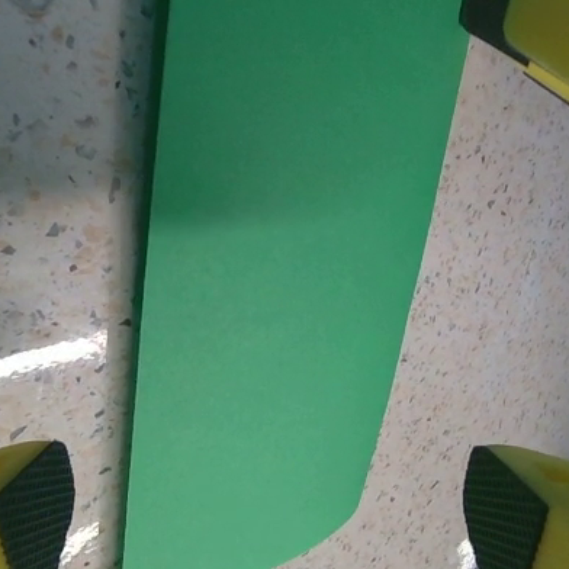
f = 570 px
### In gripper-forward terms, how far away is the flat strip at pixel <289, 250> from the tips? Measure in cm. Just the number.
6.0

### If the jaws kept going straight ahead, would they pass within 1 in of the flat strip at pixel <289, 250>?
Yes.

